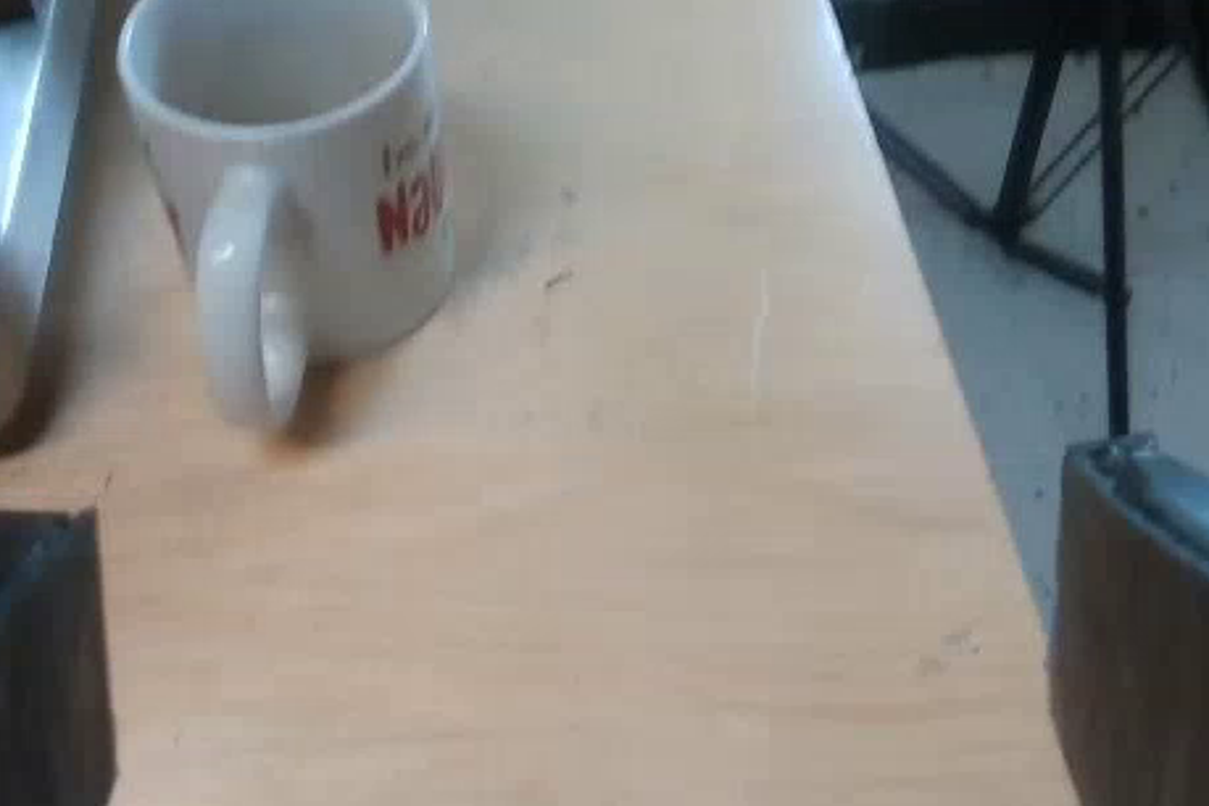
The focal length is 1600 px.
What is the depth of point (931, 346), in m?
0.47
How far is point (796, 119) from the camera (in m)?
0.54
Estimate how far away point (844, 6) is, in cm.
163.5
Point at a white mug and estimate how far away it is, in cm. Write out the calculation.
Position in the image: (280, 56)
Endpoints: (168, 211), (438, 131)
Size in the image = √((438 - 168)² + (211 - 131)²) = 282 px
Actual size ≈ 7.6 cm
Depth = focal length × actual size / size in the image = 1600 × 7.6 / 282 = 43.1 cm
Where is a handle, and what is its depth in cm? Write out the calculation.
Position in the image: (243, 262)
Endpoints: (236, 170), (261, 424)
Size in the image = √((261 - 236)² + (424 - 170)²) = 255 px
Actual size ≈ 6.6 cm
Depth = focal length × actual size / size in the image = 1600 × 6.6 / 255 = 41.4 cm
